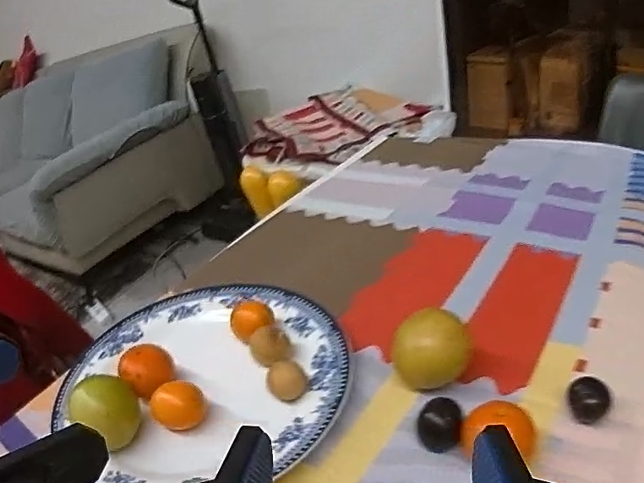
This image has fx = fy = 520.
To set a cup at the far right of the pair in the image, next to which object should it go, the larger orange at 178,404 or the large yellow-green fruit at 432,344?

the large yellow-green fruit

Suppose a straight sweep across the picture passes the large yellow-green fruit at 432,344 and then the larger orange at 178,404. Does it end on the left or right side?

left

After a quarter turn to the left, which edge would the blue-and-white plate at 145,477 be closer to, the bottom or top?

bottom

